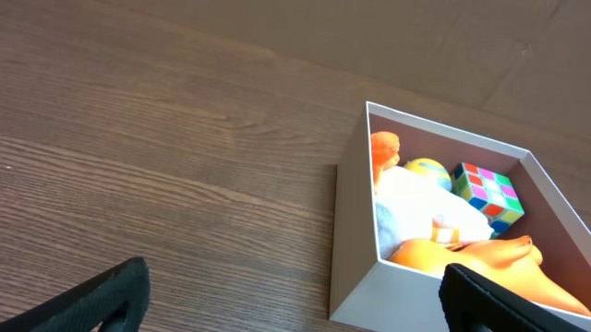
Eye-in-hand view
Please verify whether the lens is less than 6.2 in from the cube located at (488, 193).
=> no
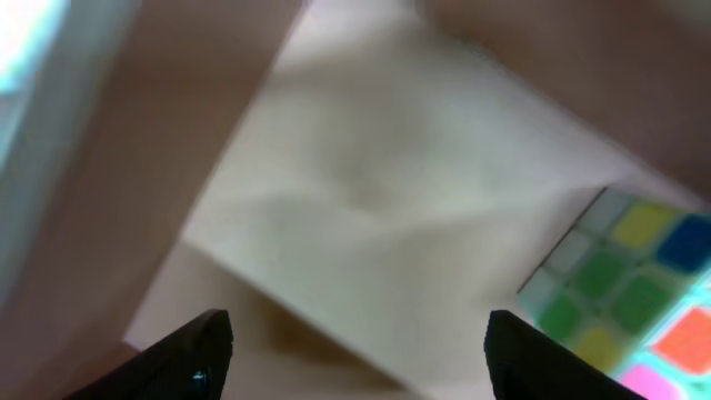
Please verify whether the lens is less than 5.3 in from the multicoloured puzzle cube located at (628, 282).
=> yes
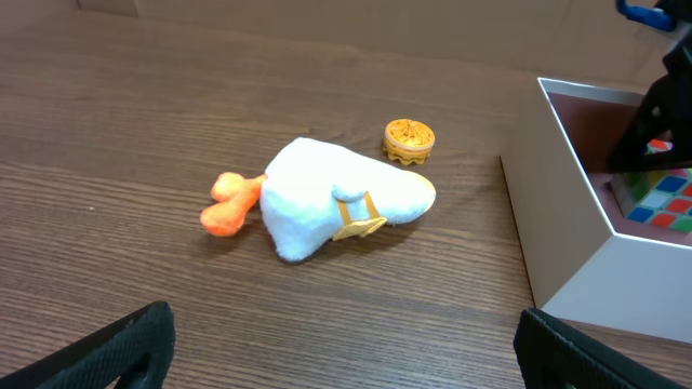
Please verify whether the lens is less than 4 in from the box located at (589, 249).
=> no
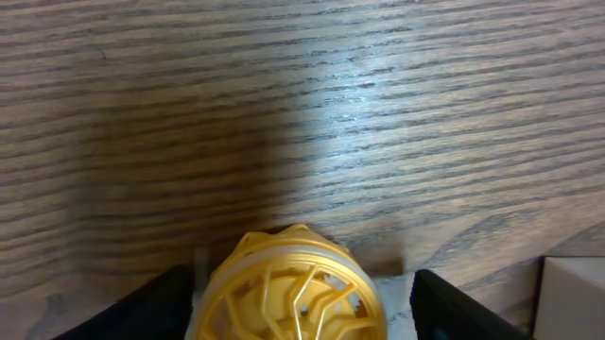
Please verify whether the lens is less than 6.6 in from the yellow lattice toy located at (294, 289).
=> yes
